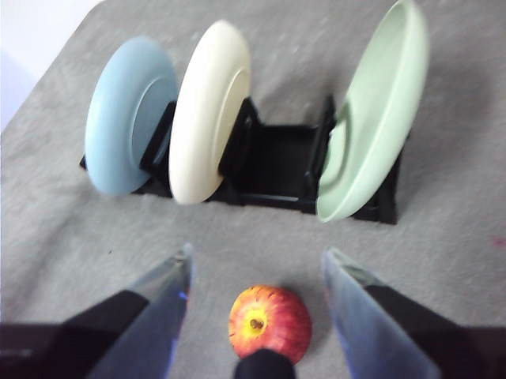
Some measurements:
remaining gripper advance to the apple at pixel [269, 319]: 4.9 inches
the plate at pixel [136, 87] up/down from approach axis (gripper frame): up: 1.4 inches
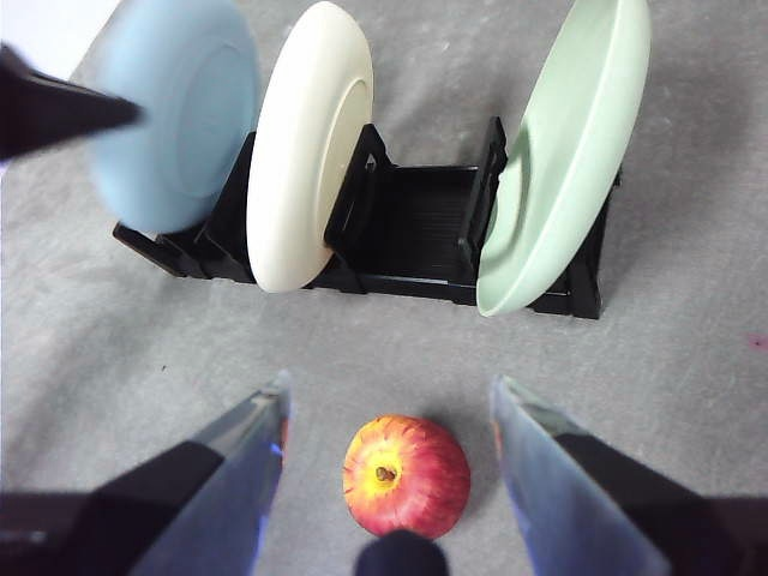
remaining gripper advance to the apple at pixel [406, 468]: 4.9 inches
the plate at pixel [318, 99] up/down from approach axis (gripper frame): up: 2.4 inches
